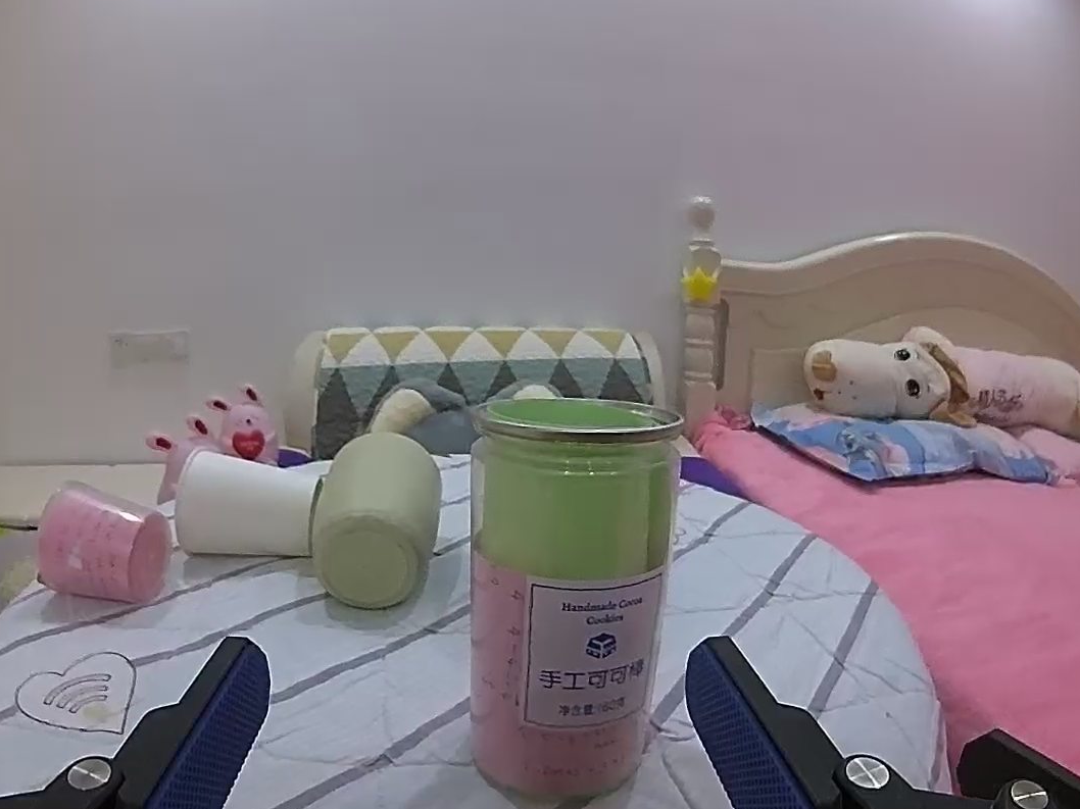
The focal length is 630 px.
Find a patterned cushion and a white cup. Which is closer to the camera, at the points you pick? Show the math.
Patterned cushion: at (364, 363), depth ≈ 120.9 cm
White cup: at (234, 506), depth ≈ 36.8 cm
Depths: 36.8 < 120.9
Answer: white cup
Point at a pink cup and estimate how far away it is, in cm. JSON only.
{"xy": [104, 547], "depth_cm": 30.4}
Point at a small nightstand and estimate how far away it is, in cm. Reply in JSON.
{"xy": [7, 497], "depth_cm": 122.4}
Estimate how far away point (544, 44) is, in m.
1.131
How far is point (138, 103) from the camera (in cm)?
117.8
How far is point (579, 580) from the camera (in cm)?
17.7
